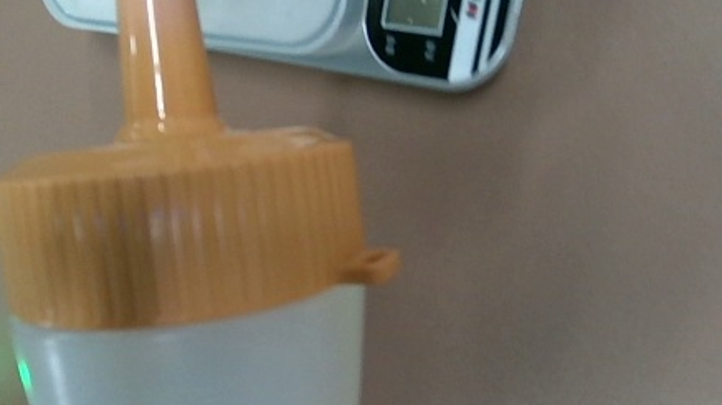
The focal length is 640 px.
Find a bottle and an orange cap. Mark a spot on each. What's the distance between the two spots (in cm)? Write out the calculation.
Bottle: pixel (190, 266), depth ≈ 7.1 cm
Orange cap: pixel (187, 222), depth ≈ 7.0 cm
Gap across the image ≈ 0.5 cm
Depth gap = 7.1 - 7.0 = 0.1 cm
Straight-line distance = sqrt(gap across the image^2 + depth gap^2) = sqrt(0.5^2 + 0.1^2) = 0.5 cm
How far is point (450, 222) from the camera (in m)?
0.252
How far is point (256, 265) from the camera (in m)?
0.073
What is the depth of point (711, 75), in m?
0.196
